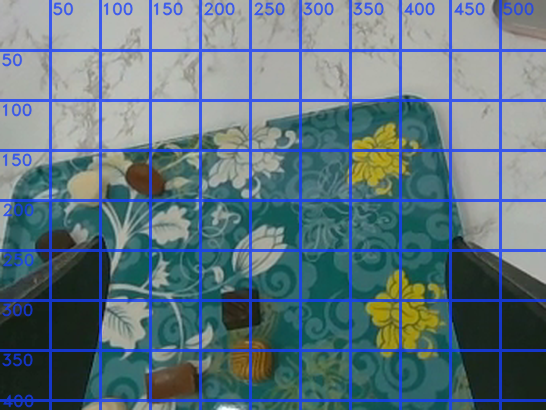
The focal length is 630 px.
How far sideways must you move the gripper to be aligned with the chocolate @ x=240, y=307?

left: 1.1 inches

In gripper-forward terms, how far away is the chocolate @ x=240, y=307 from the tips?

5.4 inches

